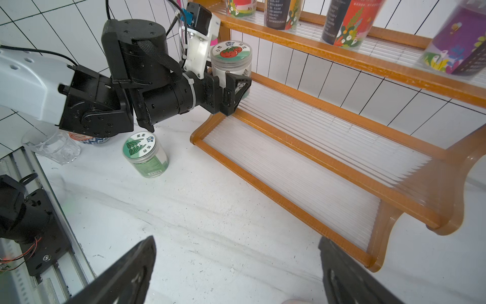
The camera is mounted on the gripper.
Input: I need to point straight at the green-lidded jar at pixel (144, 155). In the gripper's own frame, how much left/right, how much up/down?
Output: Left by 21.6cm, down by 9.4cm.
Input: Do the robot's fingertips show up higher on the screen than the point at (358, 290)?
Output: Yes.
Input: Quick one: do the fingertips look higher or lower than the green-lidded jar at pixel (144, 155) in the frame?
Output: Lower.
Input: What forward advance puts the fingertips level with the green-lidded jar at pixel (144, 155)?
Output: Approximately 28.5cm.
